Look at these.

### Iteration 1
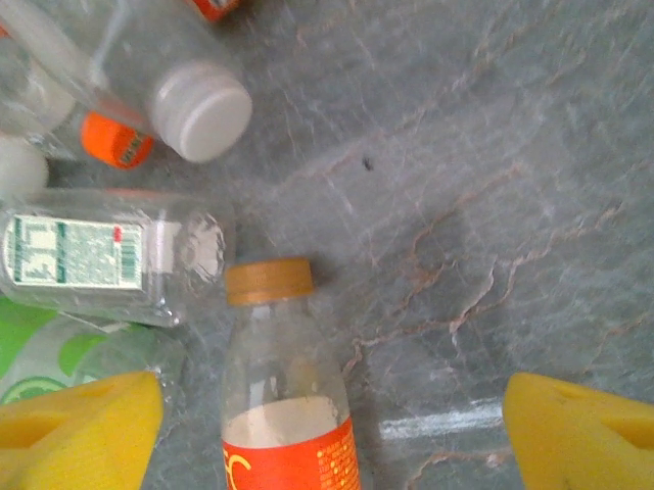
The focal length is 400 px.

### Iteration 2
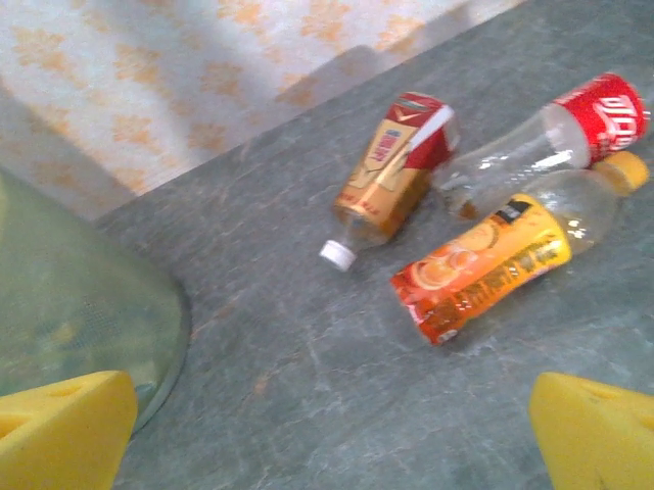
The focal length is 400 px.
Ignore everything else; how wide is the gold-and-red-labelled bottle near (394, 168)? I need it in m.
Approx. 0.068 m.

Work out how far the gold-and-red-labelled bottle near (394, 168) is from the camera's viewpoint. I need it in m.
Approx. 0.359 m.

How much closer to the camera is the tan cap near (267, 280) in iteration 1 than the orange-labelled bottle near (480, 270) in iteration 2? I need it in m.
0.119 m.

